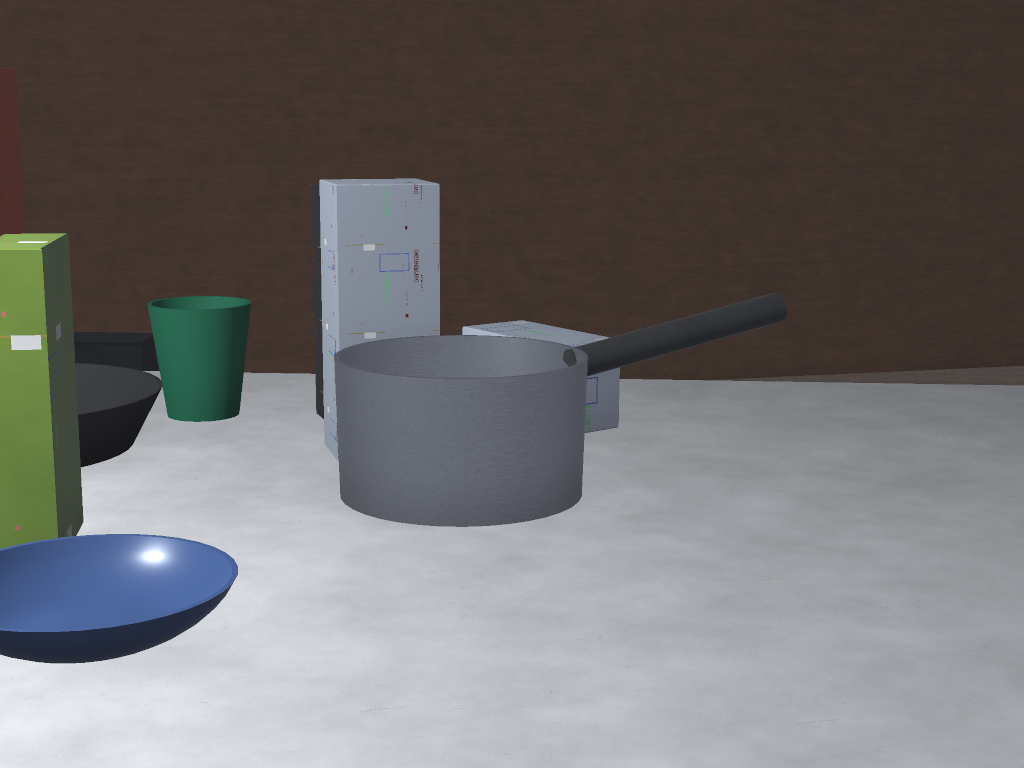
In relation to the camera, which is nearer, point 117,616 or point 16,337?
point 117,616

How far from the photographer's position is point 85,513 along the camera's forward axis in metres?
0.930

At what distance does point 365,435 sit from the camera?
919 millimetres

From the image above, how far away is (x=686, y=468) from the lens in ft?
3.461

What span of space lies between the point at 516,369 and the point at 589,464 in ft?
0.297

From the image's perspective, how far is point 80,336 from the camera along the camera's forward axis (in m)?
2.655

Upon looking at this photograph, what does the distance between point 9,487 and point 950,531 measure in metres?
0.565

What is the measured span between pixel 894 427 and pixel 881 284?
391.1 cm

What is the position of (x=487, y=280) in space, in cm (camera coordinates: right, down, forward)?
(-7.8, -33.0, 460.4)

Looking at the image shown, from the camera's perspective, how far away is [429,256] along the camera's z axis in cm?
104.4

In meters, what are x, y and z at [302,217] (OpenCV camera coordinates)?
(-0.641, -0.509, 4.417)

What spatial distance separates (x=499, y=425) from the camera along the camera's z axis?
89.7cm

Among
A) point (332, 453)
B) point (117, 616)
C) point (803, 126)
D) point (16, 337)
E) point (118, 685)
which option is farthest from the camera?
point (803, 126)

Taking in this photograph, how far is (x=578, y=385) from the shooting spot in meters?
0.939

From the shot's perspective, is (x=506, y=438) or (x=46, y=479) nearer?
(x=46, y=479)

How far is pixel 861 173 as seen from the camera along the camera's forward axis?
4.869m

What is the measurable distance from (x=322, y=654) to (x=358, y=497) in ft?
0.807
